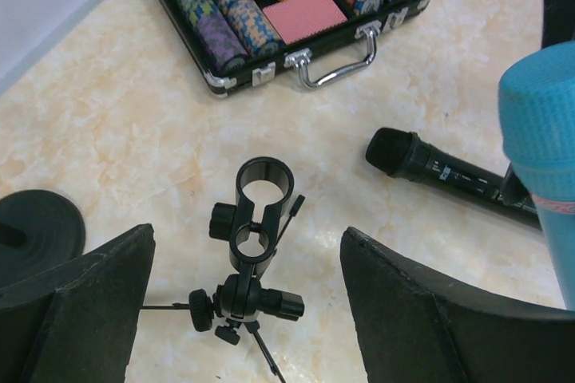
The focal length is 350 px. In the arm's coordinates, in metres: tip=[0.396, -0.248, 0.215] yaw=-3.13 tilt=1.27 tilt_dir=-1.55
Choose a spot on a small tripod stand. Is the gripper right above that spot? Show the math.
Small tripod stand: pixel (236, 303)
Where the gripper would land: (244, 240)
Gap right in the image ≈ -0.002 m
Gap up in the image ≈ -0.028 m
Image right, in the arm's axes = (cos(yaw), sin(yaw)) = (cos(-3.13), sin(-3.13)) = (-1.000, -0.012)
Image up, in the arm's axes = (-sin(yaw), cos(yaw)) = (0.012, -1.000)
Move = gap right × image right + gap up × image up = -0.002 × (-1.000, -0.012) + (-0.028) × (0.012, -1.000) = (0.002, 0.028) m
Target = tip + move = (0.396, -0.248) + (0.002, 0.028) = (0.398, -0.220) m
Length of the move = √(0.002² + 0.028²) = 0.028 m
Lined up (within 0.02 m)? 0.028 ≥ 0.02, so no
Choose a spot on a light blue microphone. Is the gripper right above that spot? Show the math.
Light blue microphone: pixel (537, 84)
Where the gripper would land: (244, 240)
Gap right in the image ≈ 0.120 m
Gap up in the image ≈ 0.052 m
Image right, in the arm's axes = (cos(yaw), sin(yaw)) = (cos(-3.13), sin(-3.13)) = (-1.000, -0.012)
Image up, in the arm's axes = (-sin(yaw), cos(yaw)) = (0.012, -1.000)
Move = gap right × image right + gap up × image up = 0.120 × (-1.000, -0.012) + 0.052 × (0.012, -1.000) = (-0.119, -0.053) m
Target = tip + move = (0.396, -0.248) + (-0.119, -0.053) = (0.277, -0.301) m
Length of the move = √((-0.119)² + (-0.053)²) = 0.130 m
Lined up (within 0.02 m)? 0.130 ≥ 0.02, so no
